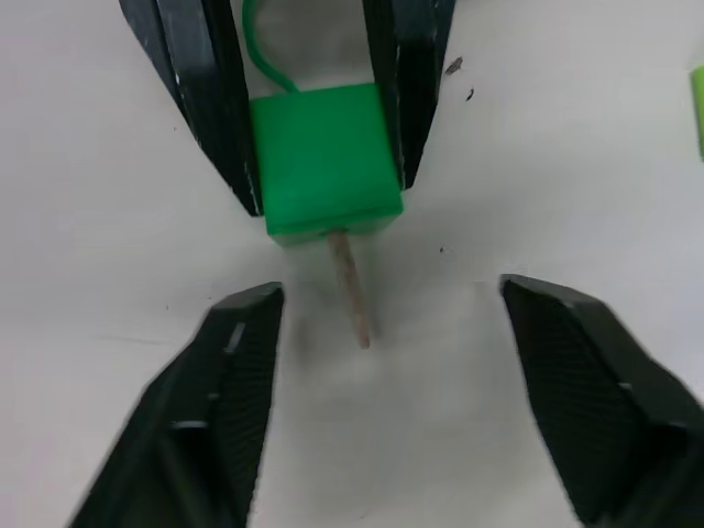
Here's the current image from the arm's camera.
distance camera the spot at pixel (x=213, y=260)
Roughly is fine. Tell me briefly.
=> Somewhere near 11 cm.
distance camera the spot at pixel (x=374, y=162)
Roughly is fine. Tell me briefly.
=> Somewhere near 9 cm.
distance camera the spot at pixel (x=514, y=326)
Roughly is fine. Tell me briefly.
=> Somewhere near 11 cm.
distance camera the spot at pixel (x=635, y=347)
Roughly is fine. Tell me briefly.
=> Somewhere near 7 cm.
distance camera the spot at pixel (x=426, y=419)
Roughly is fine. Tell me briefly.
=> Somewhere near 11 cm.
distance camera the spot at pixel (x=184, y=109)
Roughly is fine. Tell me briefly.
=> Somewhere near 8 cm.
